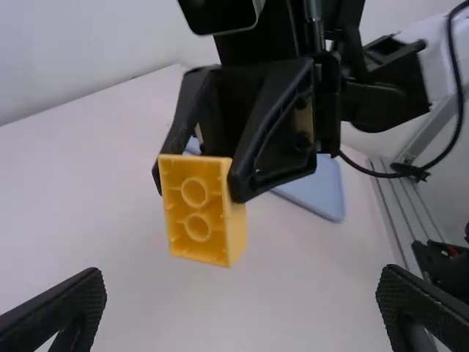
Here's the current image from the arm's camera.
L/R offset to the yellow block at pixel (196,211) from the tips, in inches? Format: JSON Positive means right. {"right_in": -0.8}
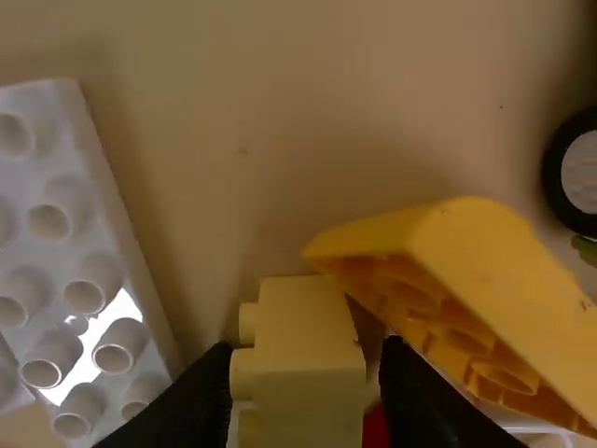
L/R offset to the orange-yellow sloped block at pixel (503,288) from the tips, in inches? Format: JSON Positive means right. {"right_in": 1.3}
